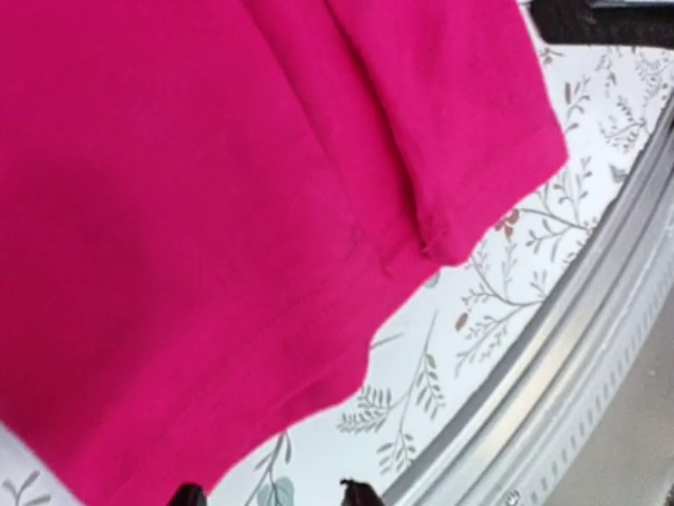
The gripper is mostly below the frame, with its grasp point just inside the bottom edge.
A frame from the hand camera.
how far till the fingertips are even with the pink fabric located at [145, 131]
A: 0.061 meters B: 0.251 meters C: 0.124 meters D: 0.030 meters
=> A
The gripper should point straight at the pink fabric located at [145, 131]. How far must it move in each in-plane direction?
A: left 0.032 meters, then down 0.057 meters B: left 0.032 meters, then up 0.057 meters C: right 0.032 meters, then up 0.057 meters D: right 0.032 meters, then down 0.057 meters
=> B
